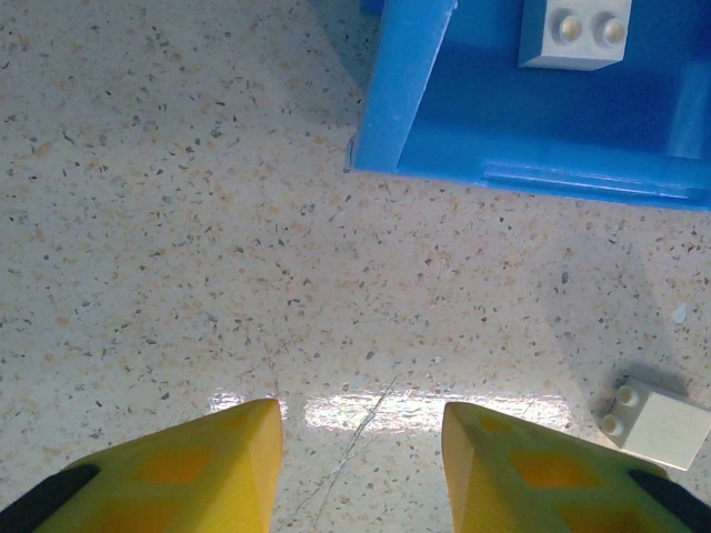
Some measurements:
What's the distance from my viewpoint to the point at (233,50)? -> 6.4 inches
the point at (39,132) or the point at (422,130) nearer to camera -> the point at (422,130)
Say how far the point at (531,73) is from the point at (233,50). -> 4.7 inches
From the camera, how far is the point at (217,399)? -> 7.6 inches
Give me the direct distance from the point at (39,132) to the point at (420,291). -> 6.5 inches
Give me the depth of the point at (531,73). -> 6.8 inches
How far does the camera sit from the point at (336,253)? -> 7.2 inches
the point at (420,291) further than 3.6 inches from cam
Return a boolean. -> true
